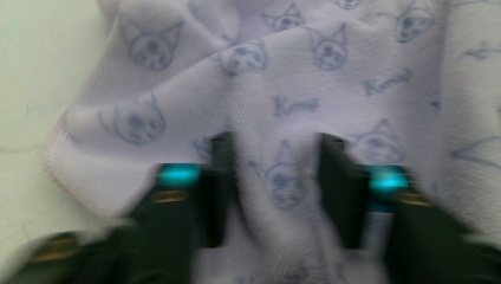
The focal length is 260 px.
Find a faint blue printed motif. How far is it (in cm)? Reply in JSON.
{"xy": [151, 44], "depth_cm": 11.3}
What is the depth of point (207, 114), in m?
0.104
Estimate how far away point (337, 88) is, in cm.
11.5
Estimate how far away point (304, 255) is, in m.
0.080
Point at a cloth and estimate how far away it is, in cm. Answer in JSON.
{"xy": [372, 72], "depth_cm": 12.0}
